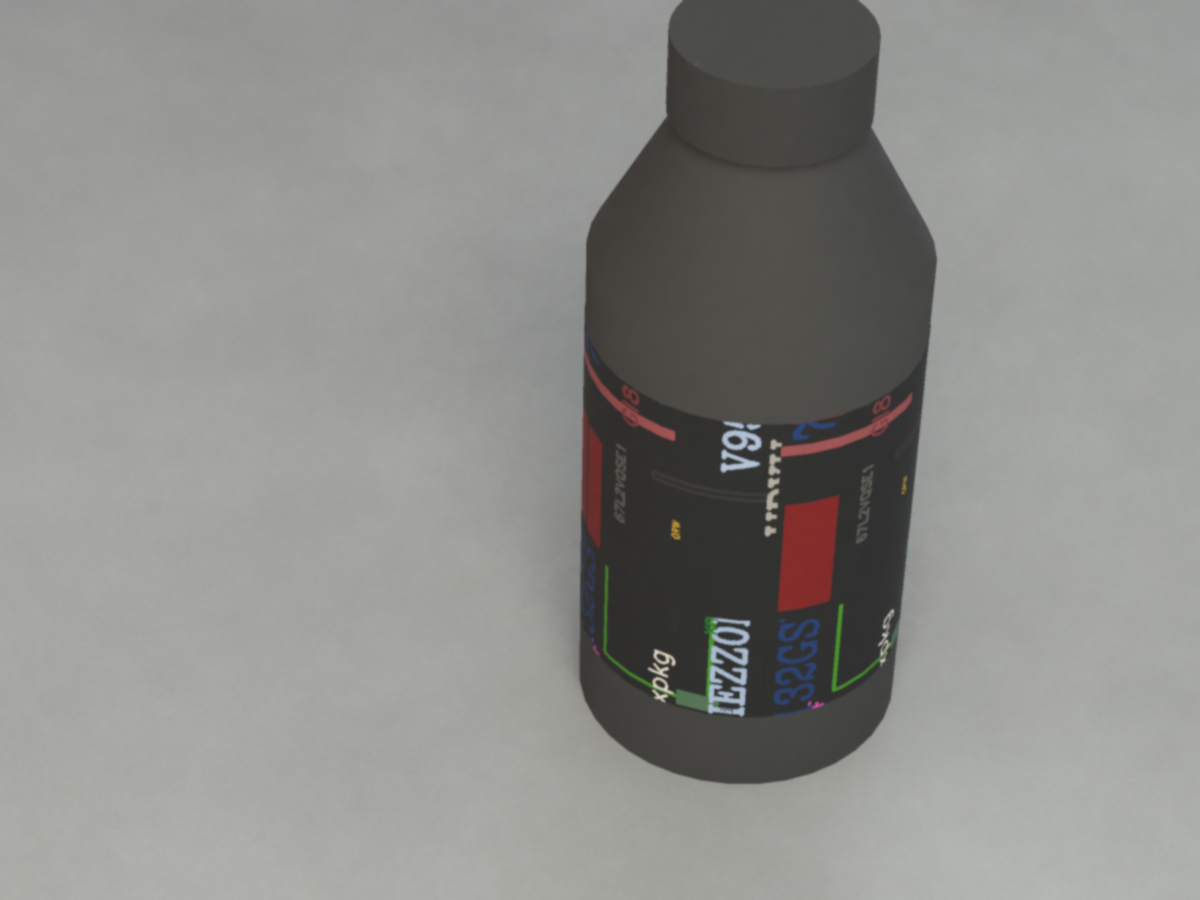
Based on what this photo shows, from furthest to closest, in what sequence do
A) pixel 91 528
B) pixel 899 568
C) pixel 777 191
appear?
pixel 91 528
pixel 899 568
pixel 777 191

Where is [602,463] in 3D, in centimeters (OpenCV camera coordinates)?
(0.0, 0.2, 47.4)

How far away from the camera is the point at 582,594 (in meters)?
0.50

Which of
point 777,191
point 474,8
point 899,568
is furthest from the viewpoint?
point 474,8

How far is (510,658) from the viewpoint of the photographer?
521 mm

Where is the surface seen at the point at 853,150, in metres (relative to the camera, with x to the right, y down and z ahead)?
(0.036, -0.043, 0.444)

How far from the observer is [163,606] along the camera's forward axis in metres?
0.53

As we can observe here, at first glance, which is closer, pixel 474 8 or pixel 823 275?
pixel 823 275

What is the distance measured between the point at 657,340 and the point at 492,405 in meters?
0.13

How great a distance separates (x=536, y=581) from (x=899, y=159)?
0.15m

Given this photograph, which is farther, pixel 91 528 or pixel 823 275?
pixel 91 528

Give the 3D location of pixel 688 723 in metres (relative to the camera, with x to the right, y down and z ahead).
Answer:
(0.014, 0.043, 0.492)

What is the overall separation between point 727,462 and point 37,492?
152mm

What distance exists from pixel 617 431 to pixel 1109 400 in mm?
144

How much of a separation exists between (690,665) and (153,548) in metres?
0.11

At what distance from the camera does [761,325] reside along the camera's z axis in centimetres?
44.3

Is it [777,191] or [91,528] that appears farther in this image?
[91,528]

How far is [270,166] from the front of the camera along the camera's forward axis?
0.63 metres

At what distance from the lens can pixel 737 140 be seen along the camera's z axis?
1.427 ft

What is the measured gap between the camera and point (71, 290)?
0.60 metres

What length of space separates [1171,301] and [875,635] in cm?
14.0

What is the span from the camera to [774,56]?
43.5cm

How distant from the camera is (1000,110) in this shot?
651 millimetres
